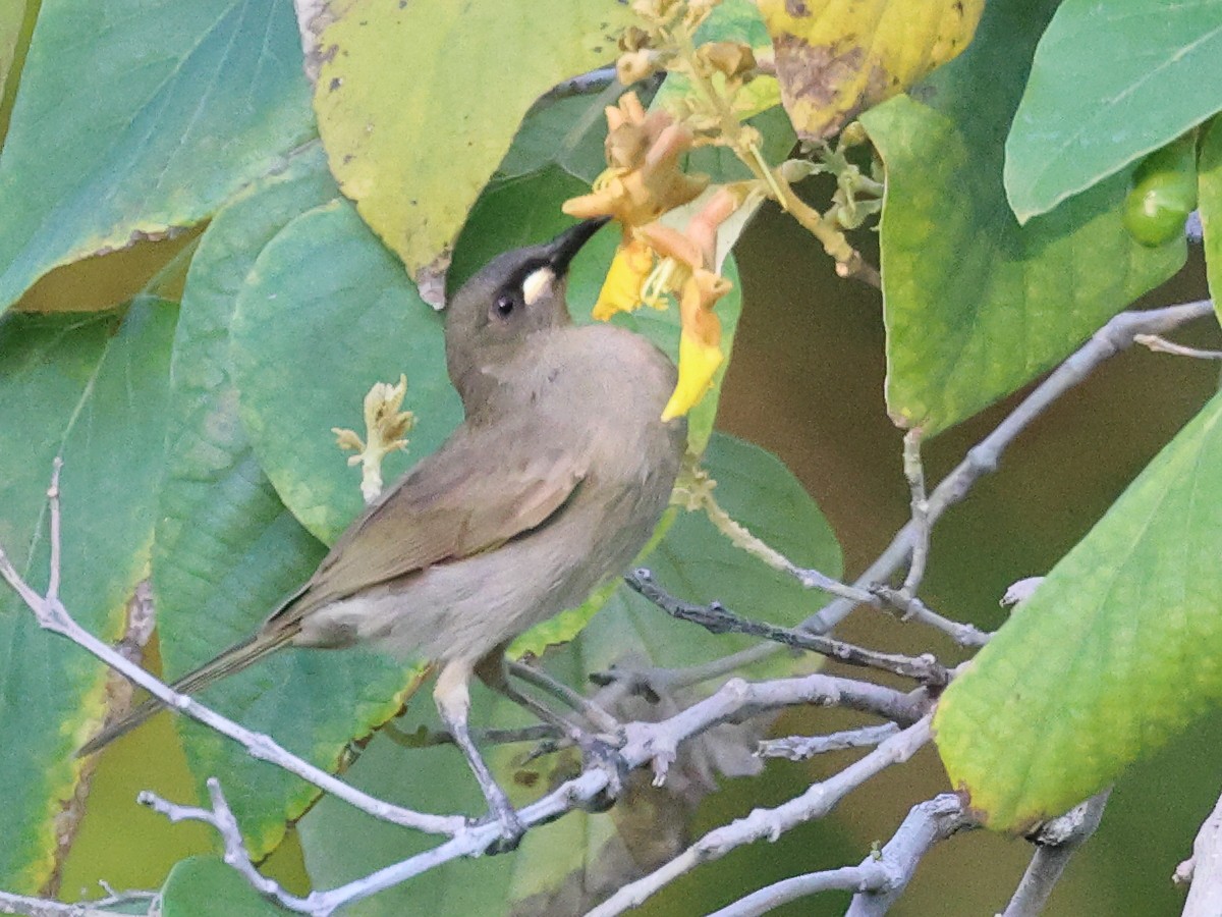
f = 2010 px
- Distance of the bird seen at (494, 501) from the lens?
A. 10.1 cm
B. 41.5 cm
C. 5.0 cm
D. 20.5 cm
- B
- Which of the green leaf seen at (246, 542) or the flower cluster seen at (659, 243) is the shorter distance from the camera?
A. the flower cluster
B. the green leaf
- A
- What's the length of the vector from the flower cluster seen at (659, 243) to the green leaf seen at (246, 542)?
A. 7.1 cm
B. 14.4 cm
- B
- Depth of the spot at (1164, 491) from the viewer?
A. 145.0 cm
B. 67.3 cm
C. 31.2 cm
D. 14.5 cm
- C
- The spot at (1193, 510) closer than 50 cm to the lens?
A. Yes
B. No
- A
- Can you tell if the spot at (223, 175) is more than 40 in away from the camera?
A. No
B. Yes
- A
